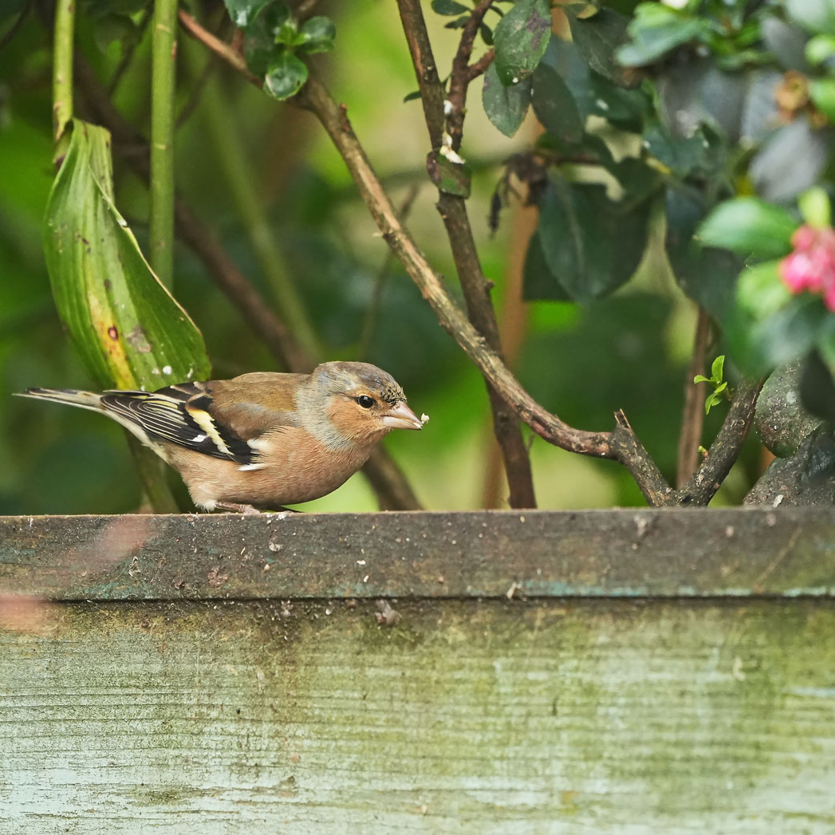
### Identify whichever of the common chaffinch located at (x=260, y=428) and the green leaf located at (x=112, y=278) lies farther from the camera.
The common chaffinch.

### How far away does the spot at (x=328, y=395) sit from the point where this was shot? Round it. Write numbers in words.
Seventy-four centimetres.

### Which sits in front relative to the camera, the spot at (x=405, y=309) or the spot at (x=295, y=445)?
The spot at (x=295, y=445).

